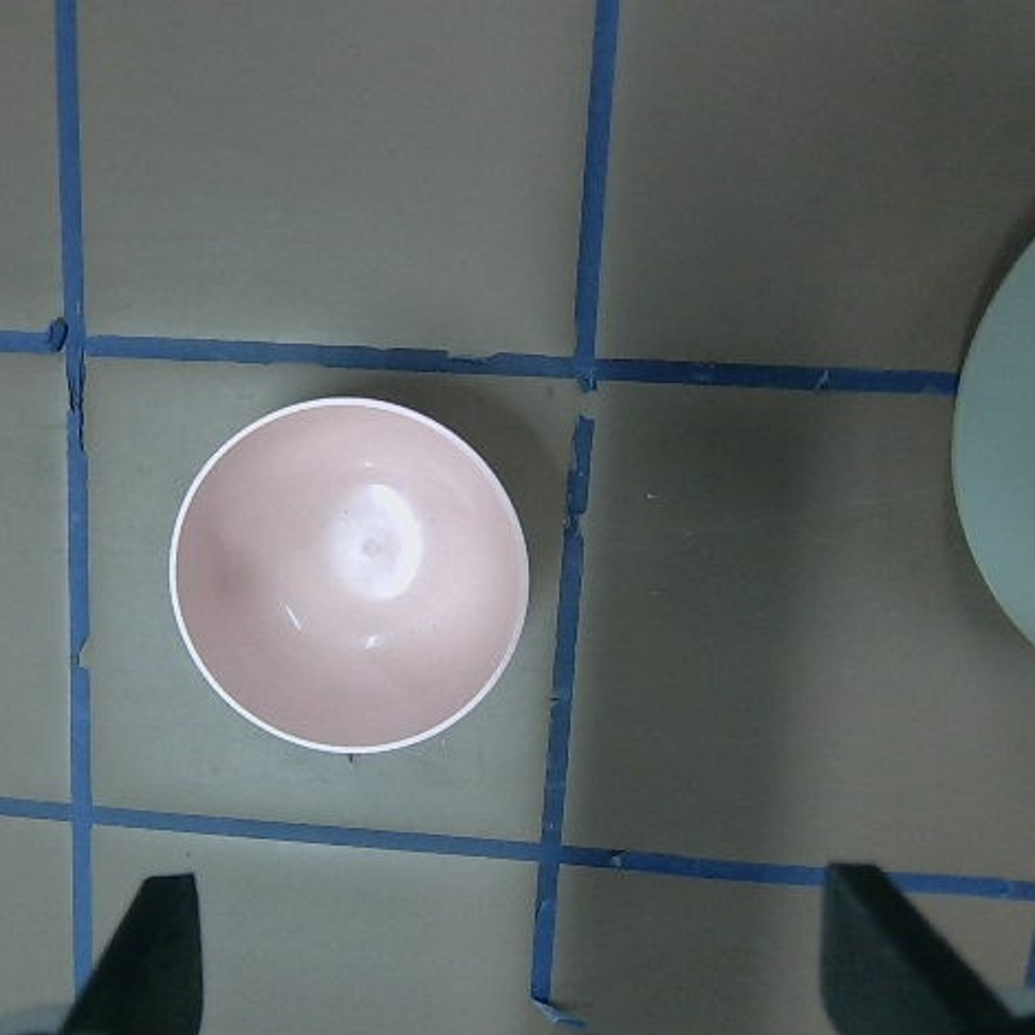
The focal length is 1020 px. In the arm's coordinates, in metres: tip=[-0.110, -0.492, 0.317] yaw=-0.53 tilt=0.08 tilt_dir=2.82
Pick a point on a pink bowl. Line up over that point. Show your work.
Pink bowl: at (346, 556)
Going straight down, the gripper lands at: (511, 588)
Gap right in the picture ≈ -0.077 m
Gap up in the picture ≈ 0.006 m
Picture right, in the arm's axes = (cos(yaw), sin(yaw)) = (cos(-0.53), sin(-0.53)) = (0.863, -0.506)
Picture up, in the arm's axes = (-sin(yaw), cos(yaw)) = (0.506, 0.863)
Move = gap right × picture right + gap up × picture up = -0.077 × (0.863, -0.506) + 0.006 × (0.506, 0.863) = (-0.063, 0.044) m
Target = tip + move = (-0.110, -0.492) + (-0.063, 0.044) = (-0.173, -0.448) m
Length of the move = √((-0.063)² + 0.044²) = 0.077 m
Lined up already (within 0.02 m)? 0.077 ≥ 0.02, so no
